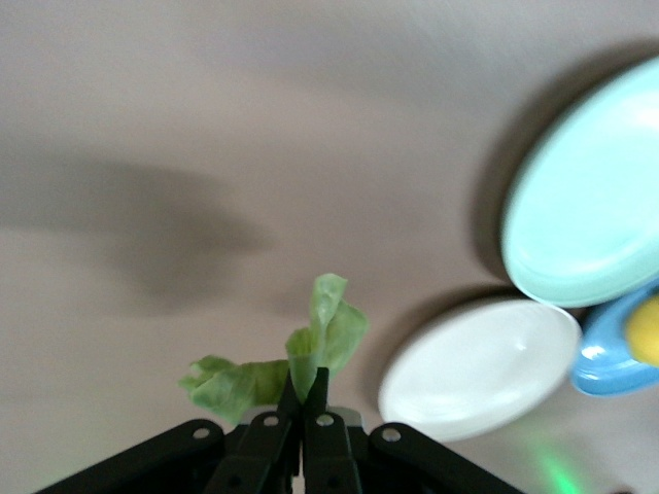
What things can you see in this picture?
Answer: There is a black gripper, a green leaf, a turquoise plate, a white dish, and a blue dish with something yellow in it, all on a pale surface.
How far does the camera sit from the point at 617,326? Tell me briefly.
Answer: Around 400 mm.
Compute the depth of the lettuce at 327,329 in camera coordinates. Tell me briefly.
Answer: 147 mm from the camera.
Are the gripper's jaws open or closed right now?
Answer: The jaws are closed, or nearly so, with their tips pinched together.
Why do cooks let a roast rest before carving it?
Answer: Resting helps the meat hold on to more of its juices when it is cut.
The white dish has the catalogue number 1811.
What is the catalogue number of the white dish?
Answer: The white dish's catalogue number is 1811.
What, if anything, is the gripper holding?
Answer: A green lettuce-like leaf
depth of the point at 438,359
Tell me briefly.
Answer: Maybe 360 mm.
